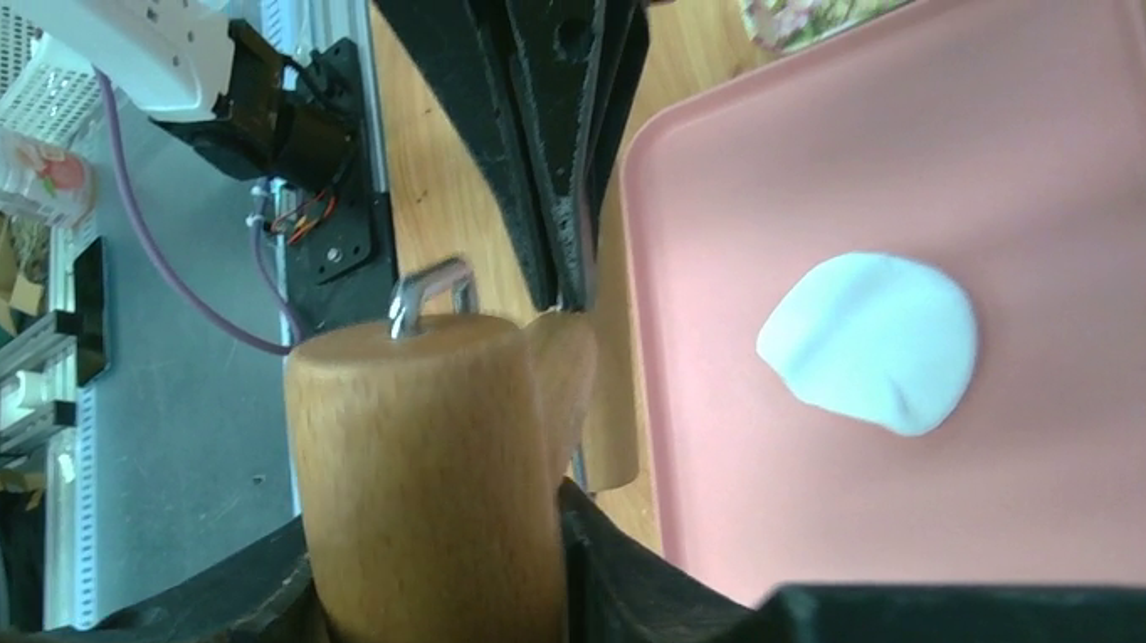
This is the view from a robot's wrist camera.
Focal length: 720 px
Q1. Were the dough located at x=867, y=339 swapped with the rolling pin located at x=437, y=402, would the dough located at x=867, y=339 move toward the left side of the frame?
A1. yes

Q2. If every pixel's y is replaced by the image height minus y, which side of the rolling pin located at x=437, y=402 does the dough located at x=867, y=339 land on, right or left?
A2. right

Q3. Suppose you list the objects from nearest to farthest relative to the camera. Is the rolling pin located at x=437, y=402 listed later than the dough located at x=867, y=339?
A3. no

